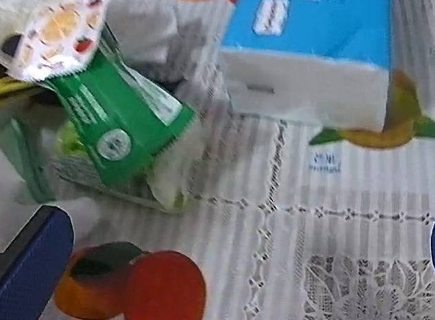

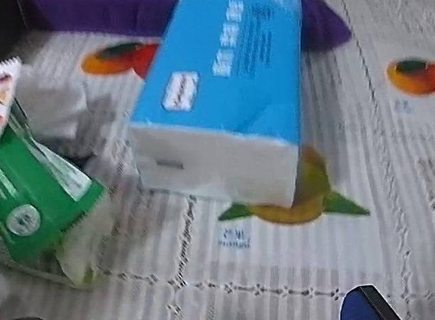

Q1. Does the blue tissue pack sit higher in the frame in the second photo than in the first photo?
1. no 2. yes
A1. 1

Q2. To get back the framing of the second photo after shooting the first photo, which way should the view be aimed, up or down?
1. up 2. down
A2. 1

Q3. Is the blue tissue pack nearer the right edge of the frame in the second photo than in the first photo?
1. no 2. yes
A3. 1

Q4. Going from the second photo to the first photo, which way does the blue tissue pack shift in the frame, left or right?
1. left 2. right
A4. 2

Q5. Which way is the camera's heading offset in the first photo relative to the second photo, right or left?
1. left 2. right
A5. 1

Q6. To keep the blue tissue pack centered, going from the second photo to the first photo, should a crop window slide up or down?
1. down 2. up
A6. 2

